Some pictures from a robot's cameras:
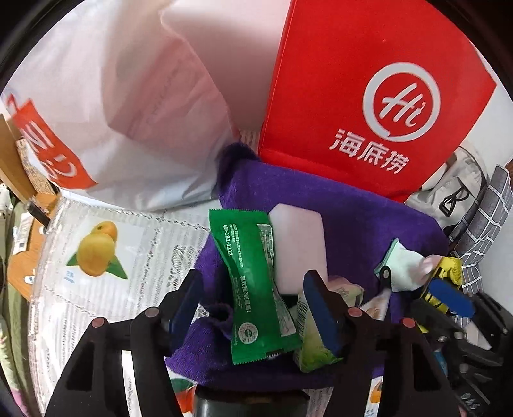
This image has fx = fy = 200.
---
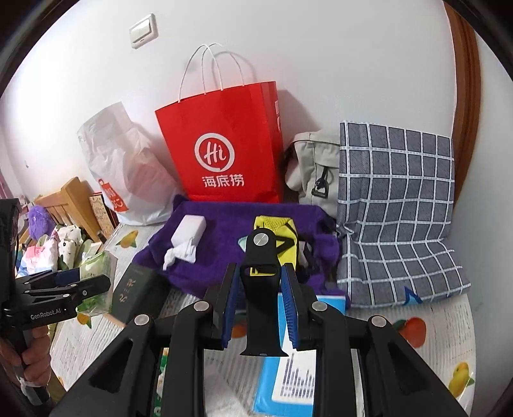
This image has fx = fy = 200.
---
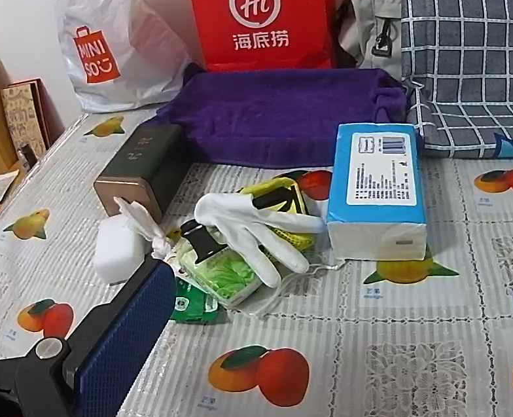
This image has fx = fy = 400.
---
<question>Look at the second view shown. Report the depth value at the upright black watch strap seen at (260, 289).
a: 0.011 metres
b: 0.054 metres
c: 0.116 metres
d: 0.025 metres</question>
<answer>c: 0.116 metres</answer>
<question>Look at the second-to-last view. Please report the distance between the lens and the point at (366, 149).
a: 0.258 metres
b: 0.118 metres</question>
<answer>a: 0.258 metres</answer>
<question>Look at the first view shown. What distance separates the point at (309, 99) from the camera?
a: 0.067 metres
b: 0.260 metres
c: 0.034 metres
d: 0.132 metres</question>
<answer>d: 0.132 metres</answer>
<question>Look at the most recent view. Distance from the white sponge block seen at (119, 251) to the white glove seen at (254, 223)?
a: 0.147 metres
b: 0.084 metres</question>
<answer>a: 0.147 metres</answer>
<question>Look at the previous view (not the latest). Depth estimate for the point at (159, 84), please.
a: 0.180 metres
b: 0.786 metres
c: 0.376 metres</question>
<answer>c: 0.376 metres</answer>
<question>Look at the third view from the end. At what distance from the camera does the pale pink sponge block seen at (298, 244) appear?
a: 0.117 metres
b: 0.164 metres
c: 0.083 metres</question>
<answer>b: 0.164 metres</answer>
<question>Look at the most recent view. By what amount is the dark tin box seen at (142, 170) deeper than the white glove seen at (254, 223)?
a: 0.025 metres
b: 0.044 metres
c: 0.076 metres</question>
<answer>c: 0.076 metres</answer>
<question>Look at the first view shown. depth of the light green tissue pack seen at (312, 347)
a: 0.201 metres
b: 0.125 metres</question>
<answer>b: 0.125 metres</answer>
